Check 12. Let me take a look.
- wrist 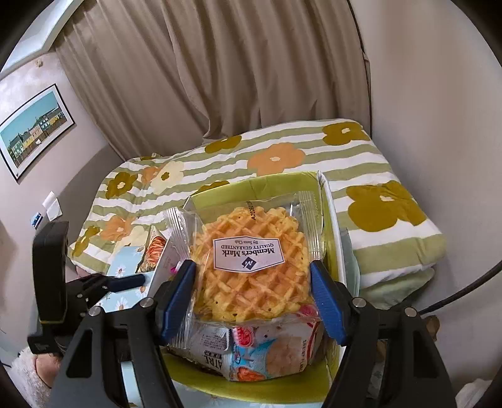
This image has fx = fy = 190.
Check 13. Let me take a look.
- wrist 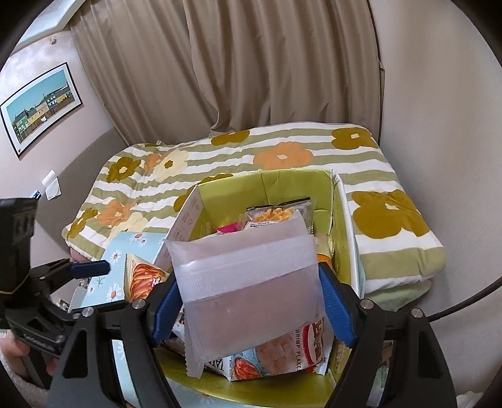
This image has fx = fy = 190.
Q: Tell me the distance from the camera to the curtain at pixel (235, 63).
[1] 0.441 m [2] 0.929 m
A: [2] 0.929 m
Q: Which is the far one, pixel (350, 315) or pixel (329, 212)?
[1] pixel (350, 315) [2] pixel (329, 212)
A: [2] pixel (329, 212)
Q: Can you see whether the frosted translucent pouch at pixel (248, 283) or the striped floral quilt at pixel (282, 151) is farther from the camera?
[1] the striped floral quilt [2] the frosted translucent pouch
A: [1] the striped floral quilt
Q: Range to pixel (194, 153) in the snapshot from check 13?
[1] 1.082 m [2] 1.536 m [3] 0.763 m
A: [1] 1.082 m
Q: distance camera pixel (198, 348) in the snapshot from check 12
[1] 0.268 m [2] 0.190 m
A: [2] 0.190 m
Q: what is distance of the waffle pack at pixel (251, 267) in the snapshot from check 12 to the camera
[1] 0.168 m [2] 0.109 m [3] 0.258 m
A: [2] 0.109 m
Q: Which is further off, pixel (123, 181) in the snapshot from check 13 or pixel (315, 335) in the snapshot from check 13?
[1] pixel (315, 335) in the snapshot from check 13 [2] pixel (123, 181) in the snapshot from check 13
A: [2] pixel (123, 181) in the snapshot from check 13
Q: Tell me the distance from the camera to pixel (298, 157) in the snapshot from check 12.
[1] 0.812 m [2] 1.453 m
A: [1] 0.812 m
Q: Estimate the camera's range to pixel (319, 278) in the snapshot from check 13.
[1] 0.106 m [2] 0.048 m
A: [1] 0.106 m
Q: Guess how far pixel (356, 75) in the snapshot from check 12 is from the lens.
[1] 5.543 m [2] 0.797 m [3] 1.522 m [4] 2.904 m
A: [2] 0.797 m
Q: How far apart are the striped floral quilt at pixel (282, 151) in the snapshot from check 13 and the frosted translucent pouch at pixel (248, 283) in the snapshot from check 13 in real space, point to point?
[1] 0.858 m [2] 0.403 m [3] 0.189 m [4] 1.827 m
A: [1] 0.858 m
